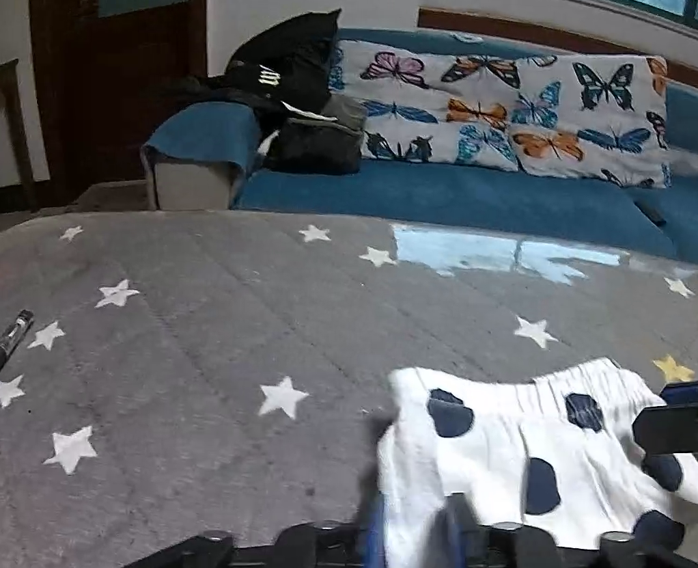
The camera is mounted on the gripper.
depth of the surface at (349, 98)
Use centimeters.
143.3
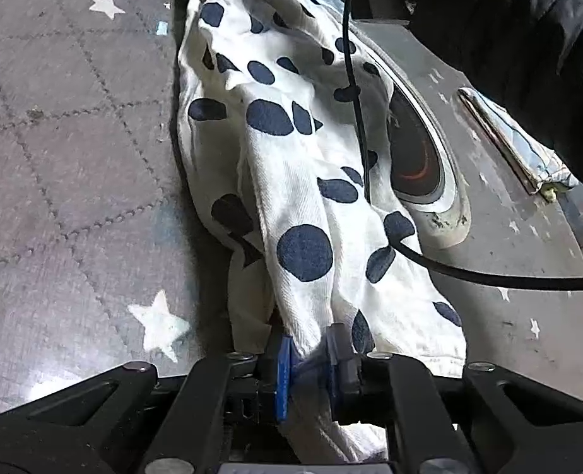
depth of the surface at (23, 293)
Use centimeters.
13.5
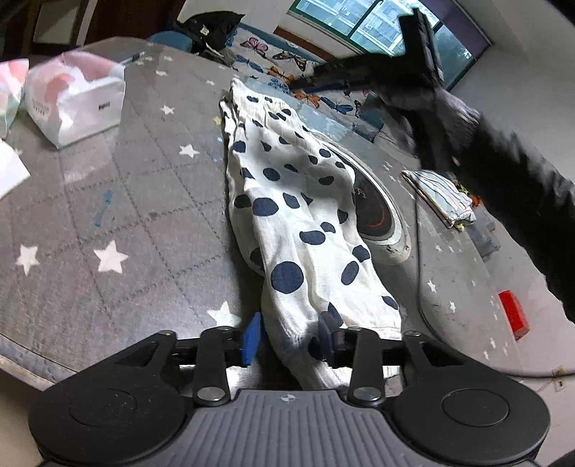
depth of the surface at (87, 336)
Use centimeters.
11.7
